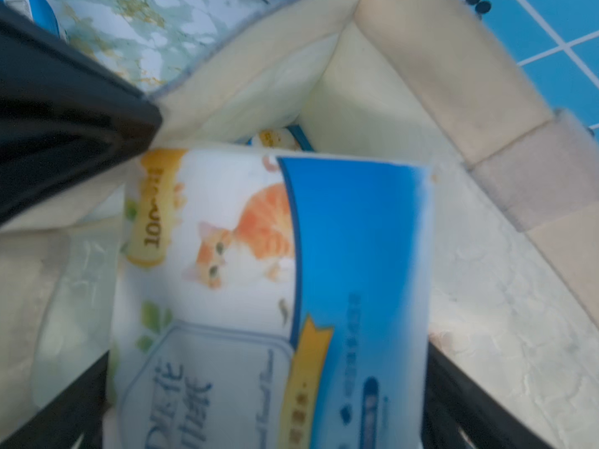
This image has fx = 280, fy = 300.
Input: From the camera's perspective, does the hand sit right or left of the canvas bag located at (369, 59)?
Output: left
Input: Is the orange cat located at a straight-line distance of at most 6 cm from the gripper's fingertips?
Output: Yes.
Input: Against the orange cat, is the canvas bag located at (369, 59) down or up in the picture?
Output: up
